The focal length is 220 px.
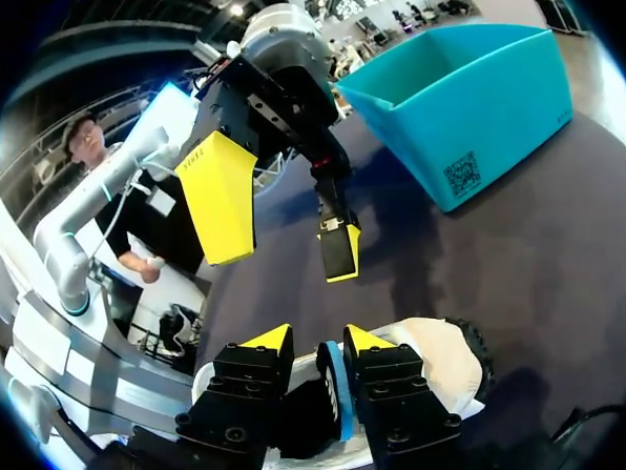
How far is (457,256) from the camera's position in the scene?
0.624 ft

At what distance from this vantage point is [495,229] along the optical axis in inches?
6.65

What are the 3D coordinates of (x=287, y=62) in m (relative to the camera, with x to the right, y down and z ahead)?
(-0.017, -0.111, 0.110)

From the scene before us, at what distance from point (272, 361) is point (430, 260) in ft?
0.65

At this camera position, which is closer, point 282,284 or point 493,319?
point 493,319

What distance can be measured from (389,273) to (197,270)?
36.04 inches

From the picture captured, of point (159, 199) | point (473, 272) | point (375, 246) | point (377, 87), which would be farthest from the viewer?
point (159, 199)

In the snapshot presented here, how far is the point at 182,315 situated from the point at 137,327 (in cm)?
83.9

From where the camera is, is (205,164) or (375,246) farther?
(375,246)

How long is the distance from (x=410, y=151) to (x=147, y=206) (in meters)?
0.95

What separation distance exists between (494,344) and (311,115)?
0.737 ft

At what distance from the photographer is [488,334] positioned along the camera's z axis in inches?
4.97

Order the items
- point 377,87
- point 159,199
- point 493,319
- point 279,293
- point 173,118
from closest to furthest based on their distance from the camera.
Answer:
point 493,319 < point 279,293 < point 377,87 < point 159,199 < point 173,118

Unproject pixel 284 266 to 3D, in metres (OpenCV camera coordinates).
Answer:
(-0.054, 0.059, 0.409)

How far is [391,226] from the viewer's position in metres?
0.28

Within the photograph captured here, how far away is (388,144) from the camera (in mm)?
345

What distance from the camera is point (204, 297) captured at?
306.4 centimetres

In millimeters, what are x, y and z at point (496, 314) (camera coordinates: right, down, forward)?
(155, 66, 130)

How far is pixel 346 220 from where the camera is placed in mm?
149

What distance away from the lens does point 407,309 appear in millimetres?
200

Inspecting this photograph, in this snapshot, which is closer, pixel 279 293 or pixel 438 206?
pixel 438 206

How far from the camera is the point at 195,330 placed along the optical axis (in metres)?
1.95

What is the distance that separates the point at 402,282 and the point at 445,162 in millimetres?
133
